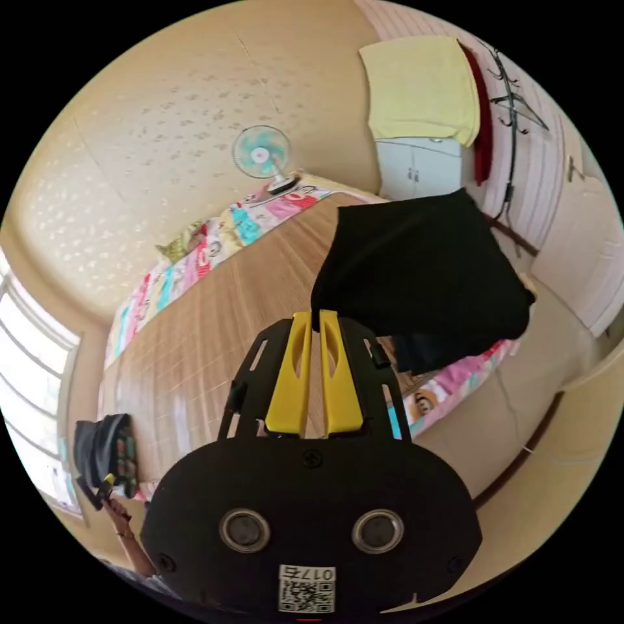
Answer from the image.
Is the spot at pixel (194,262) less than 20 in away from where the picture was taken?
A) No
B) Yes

A

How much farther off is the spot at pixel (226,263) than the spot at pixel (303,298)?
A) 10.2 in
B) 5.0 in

A

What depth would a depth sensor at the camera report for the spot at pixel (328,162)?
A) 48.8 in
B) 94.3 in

A

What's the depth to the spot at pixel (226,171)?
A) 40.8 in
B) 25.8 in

A

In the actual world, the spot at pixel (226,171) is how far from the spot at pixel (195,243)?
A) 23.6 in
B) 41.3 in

A

